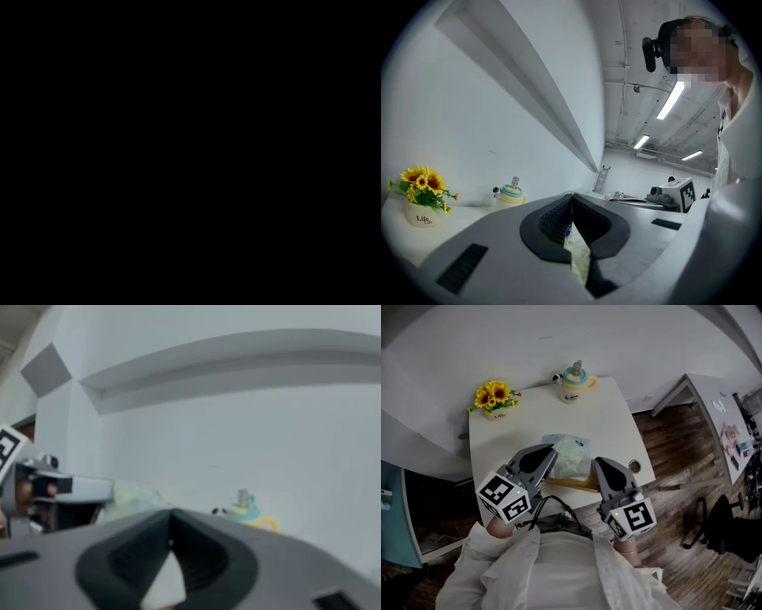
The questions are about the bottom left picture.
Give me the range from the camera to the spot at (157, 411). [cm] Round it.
61 centimeters.
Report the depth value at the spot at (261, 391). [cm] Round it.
52 centimeters.
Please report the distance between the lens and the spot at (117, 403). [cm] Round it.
66 centimeters.
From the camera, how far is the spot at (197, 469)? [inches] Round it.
23 inches.
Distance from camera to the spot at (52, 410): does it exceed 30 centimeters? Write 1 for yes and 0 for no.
1
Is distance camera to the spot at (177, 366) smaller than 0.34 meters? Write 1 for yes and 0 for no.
0
